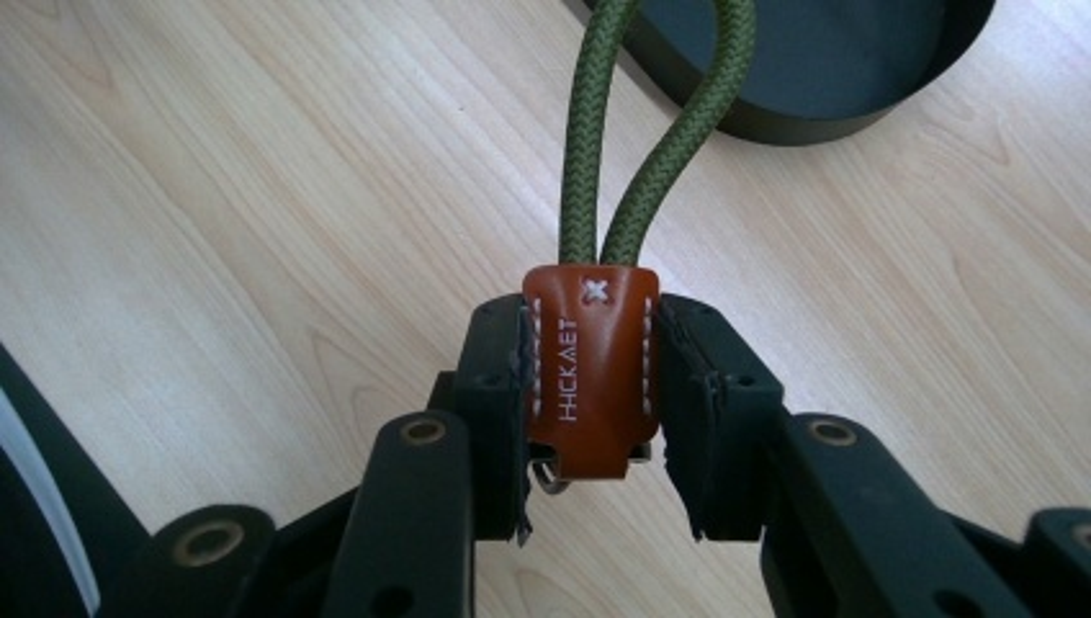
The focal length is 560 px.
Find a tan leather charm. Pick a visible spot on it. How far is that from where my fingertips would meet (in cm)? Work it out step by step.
Where the fingertips would meet: pixel (588, 341), depth ≈ 11.2 cm
Tan leather charm: pixel (593, 302), depth ≈ 9.7 cm
Forward = object depth − fingertip depth = 9.7 − 11.2 = -1.5 cm
Right of the fingertips ≈ 0.0 cm
Down from the fingertips ≈ -0.8 cm
Straight-line distance = √(forward² + right² + down²) = √((-1.5)² + 0.0² + (-0.8)²) = 1.7 cm
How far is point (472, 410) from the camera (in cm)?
7.6
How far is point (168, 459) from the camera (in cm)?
22.7
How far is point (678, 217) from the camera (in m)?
0.242
